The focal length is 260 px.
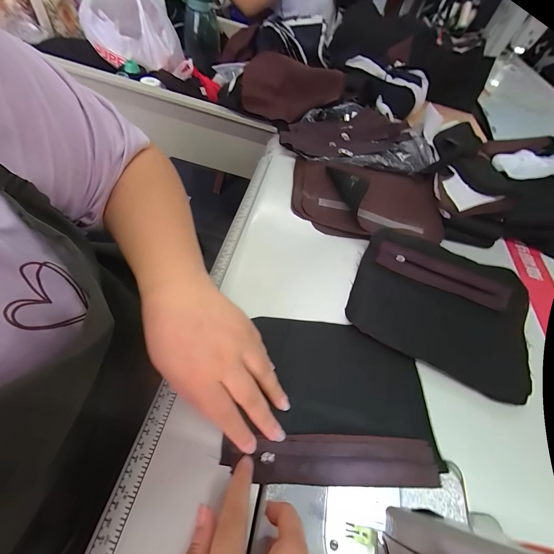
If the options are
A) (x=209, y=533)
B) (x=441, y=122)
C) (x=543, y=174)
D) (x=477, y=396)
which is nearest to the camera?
(x=209, y=533)

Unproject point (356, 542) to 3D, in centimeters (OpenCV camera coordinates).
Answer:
(6.3, 21.0, 20.4)

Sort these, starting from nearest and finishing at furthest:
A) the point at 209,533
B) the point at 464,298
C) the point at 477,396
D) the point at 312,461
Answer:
1. the point at 209,533
2. the point at 312,461
3. the point at 477,396
4. the point at 464,298

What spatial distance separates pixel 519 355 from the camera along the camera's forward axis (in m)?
0.322

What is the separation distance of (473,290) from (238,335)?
31.7cm

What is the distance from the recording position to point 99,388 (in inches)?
11.05

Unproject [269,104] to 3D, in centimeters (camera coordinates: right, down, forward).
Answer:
(-1.6, -35.0, 52.5)

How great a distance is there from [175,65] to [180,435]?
0.765m

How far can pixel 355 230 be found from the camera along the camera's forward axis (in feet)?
1.306

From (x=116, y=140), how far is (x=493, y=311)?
1.567ft

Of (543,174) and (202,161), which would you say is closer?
(543,174)

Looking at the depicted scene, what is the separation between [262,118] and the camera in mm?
512

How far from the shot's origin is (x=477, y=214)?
39.3cm

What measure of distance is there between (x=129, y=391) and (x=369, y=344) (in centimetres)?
27.9

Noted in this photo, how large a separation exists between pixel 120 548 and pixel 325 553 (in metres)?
0.151

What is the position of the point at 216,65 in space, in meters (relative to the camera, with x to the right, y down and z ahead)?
(-0.142, -0.495, 0.604)

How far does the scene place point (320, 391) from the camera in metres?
0.286

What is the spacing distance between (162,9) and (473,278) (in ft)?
2.825

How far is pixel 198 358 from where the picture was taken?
19.6 cm

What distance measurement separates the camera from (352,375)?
0.941ft

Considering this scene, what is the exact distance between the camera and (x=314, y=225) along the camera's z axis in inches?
15.68

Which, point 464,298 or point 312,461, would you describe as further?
point 464,298

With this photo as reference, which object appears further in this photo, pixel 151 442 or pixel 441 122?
pixel 441 122
